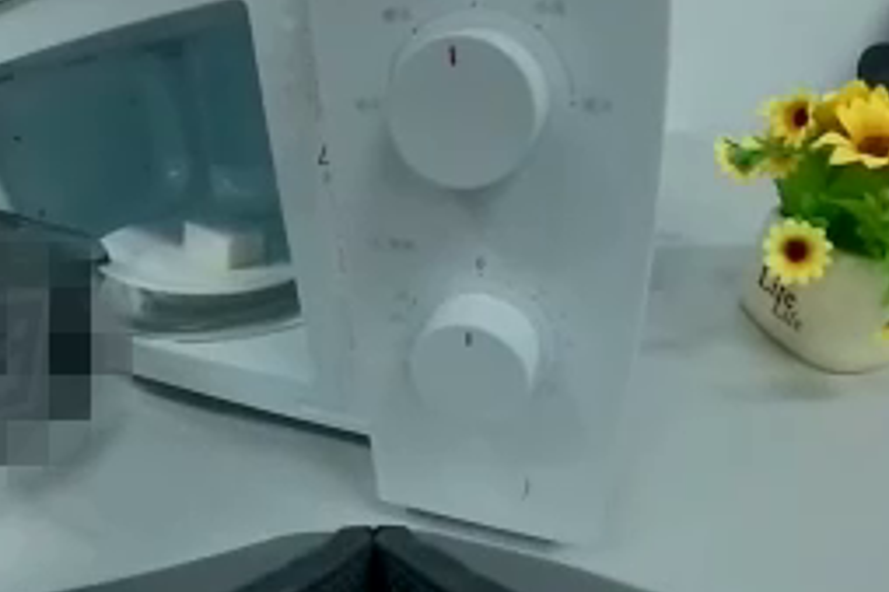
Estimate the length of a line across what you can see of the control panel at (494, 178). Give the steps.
Physical size ≈ 9.1 cm
Endpoints: (333, 189), (657, 168)
Size in pixels = √((657 − 333)² + (189 − 168)²) = 325 px
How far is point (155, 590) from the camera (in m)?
0.077
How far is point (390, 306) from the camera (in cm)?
17.2
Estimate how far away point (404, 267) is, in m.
0.163
